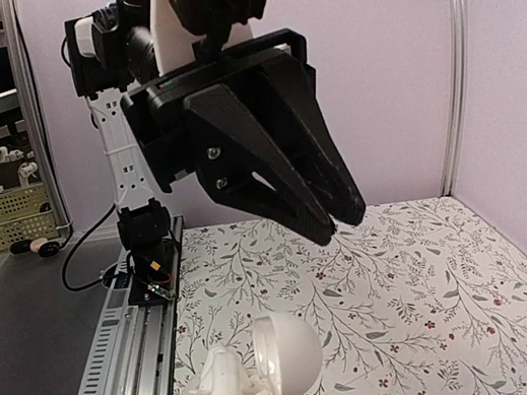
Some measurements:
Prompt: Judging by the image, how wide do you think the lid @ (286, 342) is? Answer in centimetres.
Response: 1.6 centimetres

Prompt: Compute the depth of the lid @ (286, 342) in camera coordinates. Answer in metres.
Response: 0.074 metres

